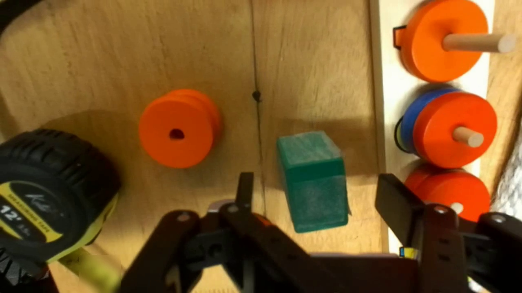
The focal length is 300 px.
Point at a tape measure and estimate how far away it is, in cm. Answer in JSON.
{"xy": [57, 195], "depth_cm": 13.7}
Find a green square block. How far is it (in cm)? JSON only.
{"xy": [315, 185], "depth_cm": 13.8}
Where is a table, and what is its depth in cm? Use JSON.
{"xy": [142, 49], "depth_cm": 15.0}
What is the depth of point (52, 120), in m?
0.161
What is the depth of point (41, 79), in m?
0.152
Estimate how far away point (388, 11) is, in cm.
14.2
